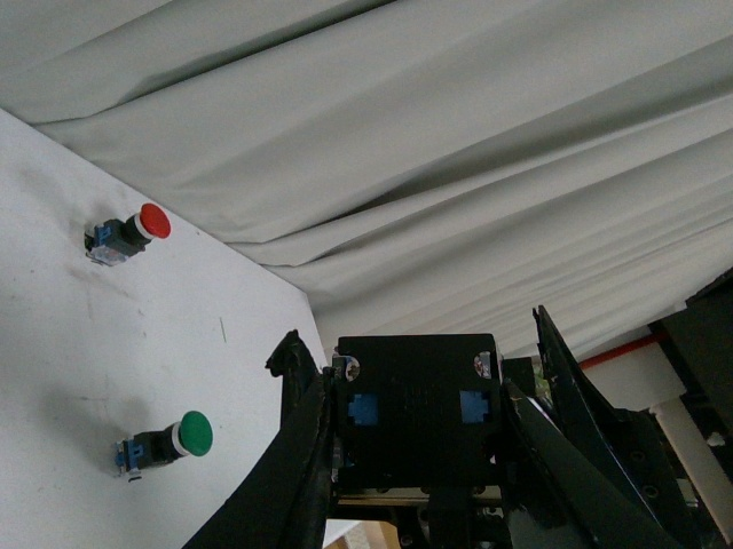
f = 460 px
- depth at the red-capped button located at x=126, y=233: 44.5 centimeters
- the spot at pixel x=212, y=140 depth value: 50.1 centimeters
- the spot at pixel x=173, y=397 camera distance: 48.3 centimeters
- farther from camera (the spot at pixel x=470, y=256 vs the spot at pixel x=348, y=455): the spot at pixel x=470, y=256
